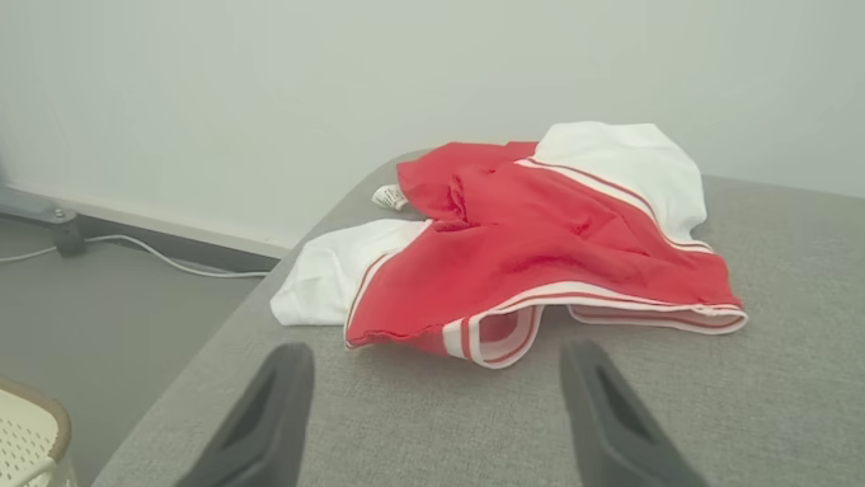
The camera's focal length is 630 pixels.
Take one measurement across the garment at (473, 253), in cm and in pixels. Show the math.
True size ≈ 26.8 cm
Endpoints: (285, 283), (704, 218)
Size in the image = √((704 - 285)² + (283 - 218)²) = 424 px
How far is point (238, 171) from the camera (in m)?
0.947
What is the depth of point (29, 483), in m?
0.512
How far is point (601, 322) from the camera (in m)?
0.330
